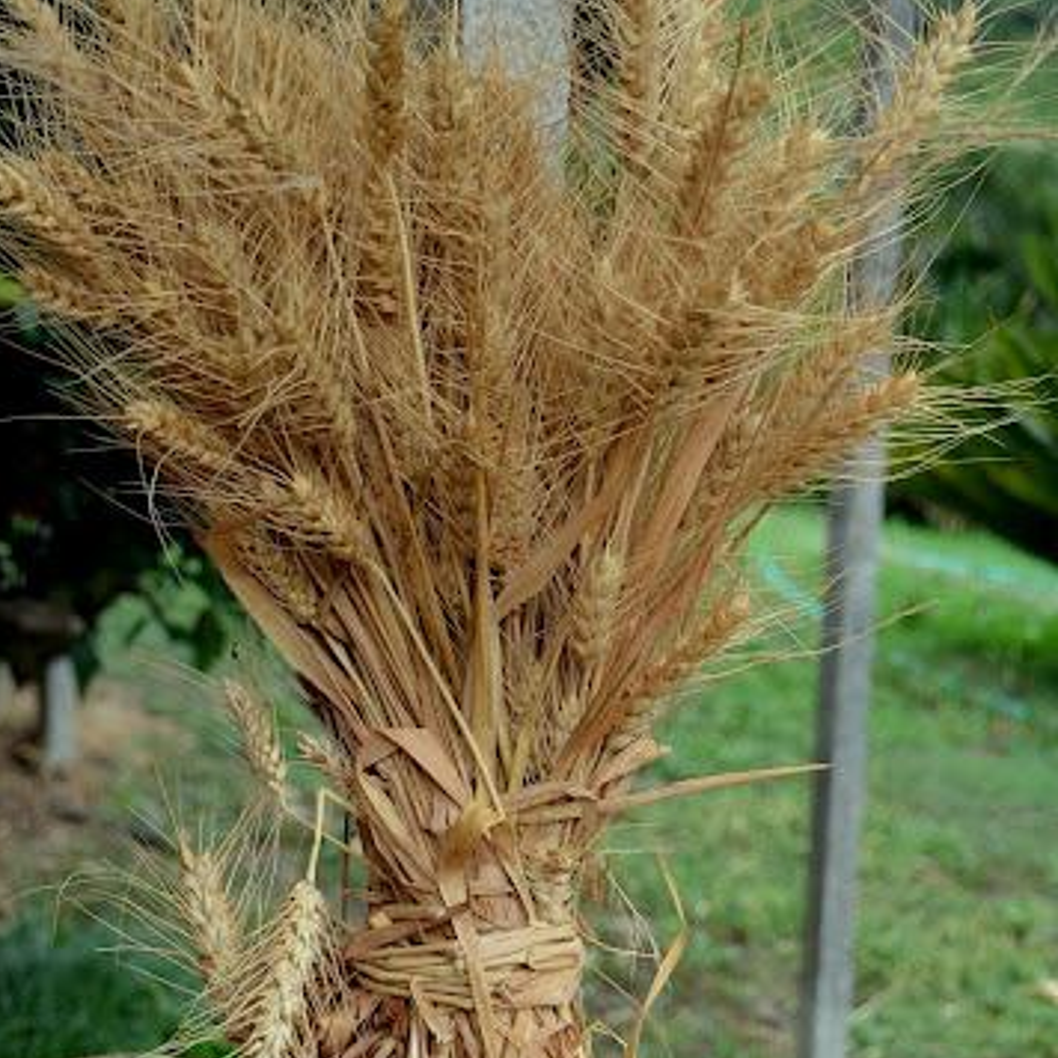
How far are pixel (655, 604) and the dried straw at (459, 613) from each other? Tell me briefly.
Answer:
Between pixel (655, 604) and the dried straw at (459, 613), the distance is 0.09 m.
Looking at this photo, what's the depth of the dried straw at (459, 613)? Tell me briefly.
Answer:
From where the picture was taken, the dried straw at (459, 613) is about 1.44 m away.
Depth estimate for the knot of straw at (471, 964), please. Tell me briefly.
Answer:
Along the camera's viewing axis, the knot of straw at (471, 964) is 1.41 m out.
How far back from the lens is pixel (156, 280)? Tell me briefly.
Answer:
Pixel (156, 280) has a depth from the camera of 1.38 m.
